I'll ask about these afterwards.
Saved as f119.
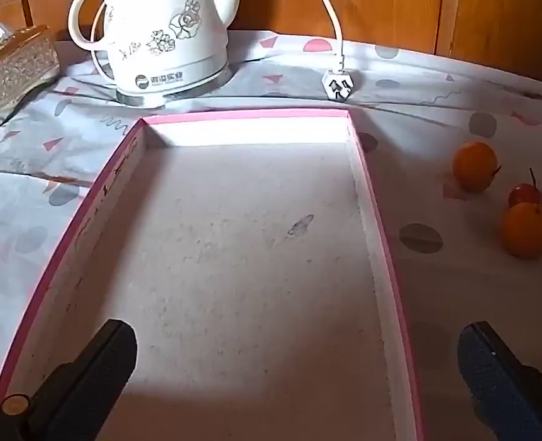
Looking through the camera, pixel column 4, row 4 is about 57.7cm away.
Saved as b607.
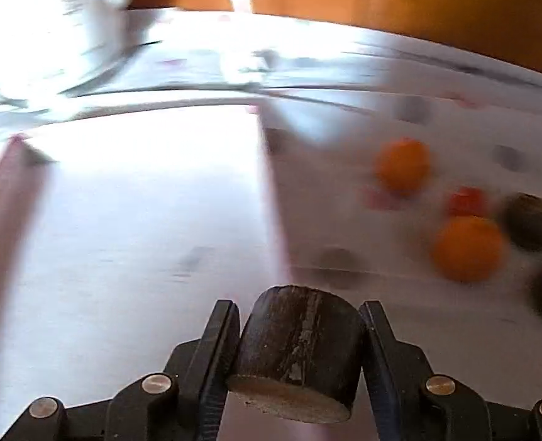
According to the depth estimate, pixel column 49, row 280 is 19.3cm from the camera.
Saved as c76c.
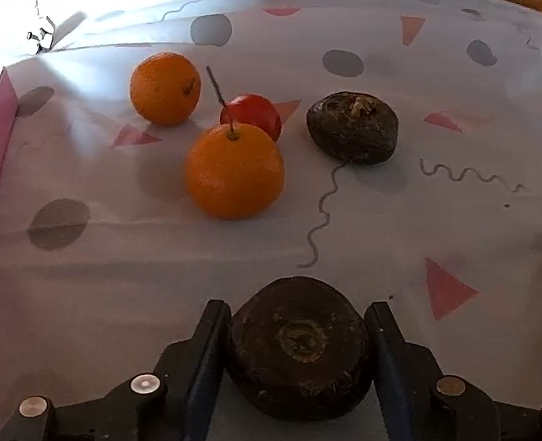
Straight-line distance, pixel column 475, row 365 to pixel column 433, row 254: 5.2cm.
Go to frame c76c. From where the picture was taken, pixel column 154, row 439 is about 6.5cm away.
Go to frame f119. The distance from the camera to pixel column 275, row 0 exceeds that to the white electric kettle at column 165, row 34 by 10.5cm.
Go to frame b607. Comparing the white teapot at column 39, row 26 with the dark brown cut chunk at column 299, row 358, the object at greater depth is the white teapot.
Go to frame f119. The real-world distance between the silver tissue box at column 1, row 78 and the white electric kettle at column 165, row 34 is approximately 27.7cm.
